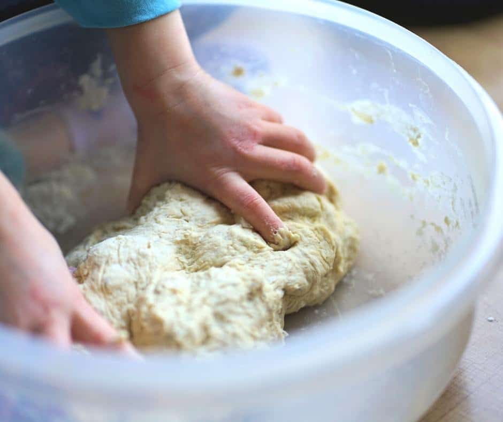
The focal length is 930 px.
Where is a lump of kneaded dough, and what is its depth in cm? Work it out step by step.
Pixel: (212, 268)
Opposite edges: (79, 285), (358, 247)
Size in the image = √((358 - 79)² + (285 - 247)²) = 282 px
Real size ≈ 17.5 cm
Distance from the camera = focal length × real size / size in the image = 930 × 17.5 / 282 = 57.7 cm
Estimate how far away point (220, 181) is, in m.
0.625
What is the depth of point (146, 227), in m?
0.608
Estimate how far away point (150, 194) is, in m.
0.647
